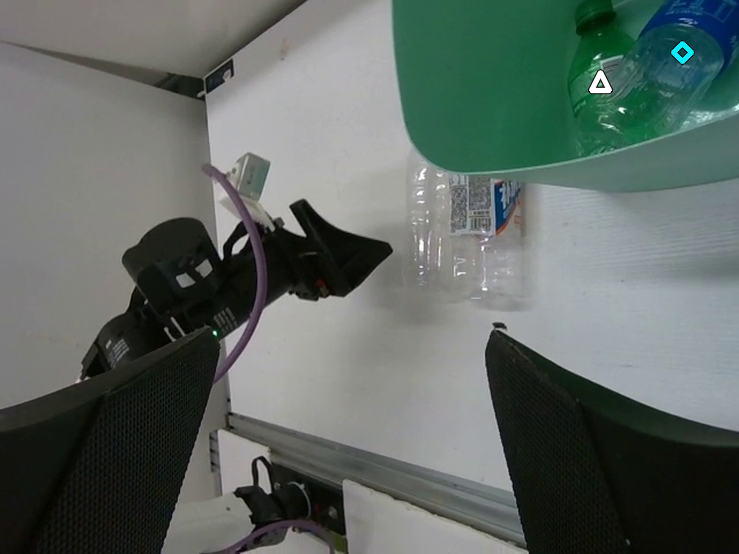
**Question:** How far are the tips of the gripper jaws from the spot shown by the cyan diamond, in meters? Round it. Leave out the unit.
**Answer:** 0.33

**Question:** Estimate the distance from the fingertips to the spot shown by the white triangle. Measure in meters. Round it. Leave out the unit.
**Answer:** 0.35

